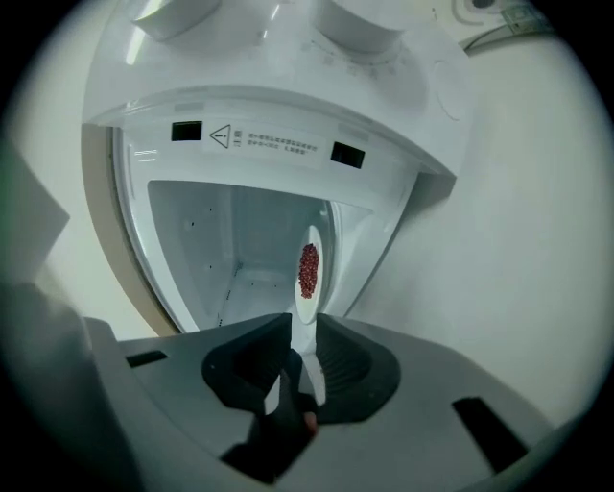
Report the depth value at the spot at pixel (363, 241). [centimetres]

13 centimetres

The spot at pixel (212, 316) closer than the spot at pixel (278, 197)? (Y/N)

Y

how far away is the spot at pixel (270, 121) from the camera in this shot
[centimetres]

6 centimetres

